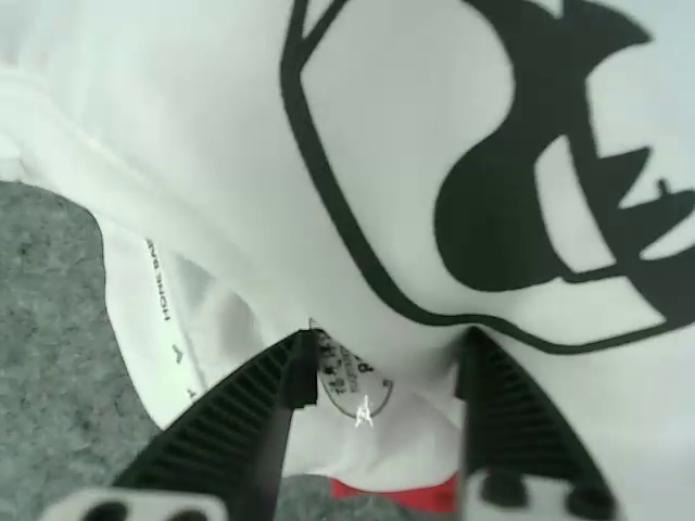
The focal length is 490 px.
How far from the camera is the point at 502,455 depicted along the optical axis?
0.086 metres

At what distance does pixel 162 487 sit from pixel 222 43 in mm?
95

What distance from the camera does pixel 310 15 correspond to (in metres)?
0.112

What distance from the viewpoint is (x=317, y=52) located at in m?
0.112

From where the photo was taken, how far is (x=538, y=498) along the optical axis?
7.4 centimetres

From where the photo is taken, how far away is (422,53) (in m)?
0.112

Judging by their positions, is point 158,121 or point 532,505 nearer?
point 532,505

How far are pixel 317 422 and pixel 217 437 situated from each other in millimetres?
53

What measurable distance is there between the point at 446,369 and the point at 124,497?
88 millimetres

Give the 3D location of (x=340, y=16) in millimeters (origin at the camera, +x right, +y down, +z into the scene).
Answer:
(1, -54, 112)

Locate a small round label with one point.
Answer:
(354, 380)

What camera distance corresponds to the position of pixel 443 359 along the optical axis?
5.34 inches

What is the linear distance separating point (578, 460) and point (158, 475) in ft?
0.232

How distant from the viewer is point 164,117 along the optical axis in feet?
0.392

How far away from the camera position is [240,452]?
3.54 inches

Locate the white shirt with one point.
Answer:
(434, 131)

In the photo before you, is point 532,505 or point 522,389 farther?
point 522,389

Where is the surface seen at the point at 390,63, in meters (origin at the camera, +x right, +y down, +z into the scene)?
(0.012, -0.044, 0.113)
